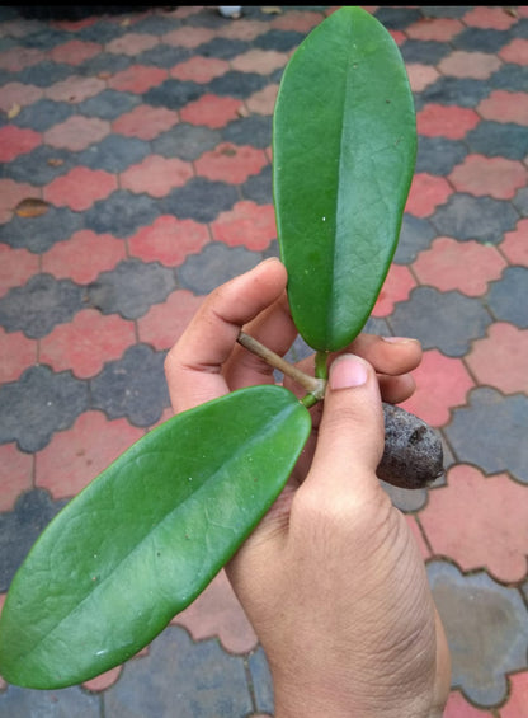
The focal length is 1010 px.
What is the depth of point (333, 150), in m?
0.432
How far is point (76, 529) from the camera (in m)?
0.408
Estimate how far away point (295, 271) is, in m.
0.442
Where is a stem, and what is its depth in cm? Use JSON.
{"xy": [284, 366], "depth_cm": 46.1}
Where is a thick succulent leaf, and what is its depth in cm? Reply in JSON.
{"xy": [342, 172], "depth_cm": 43.4}
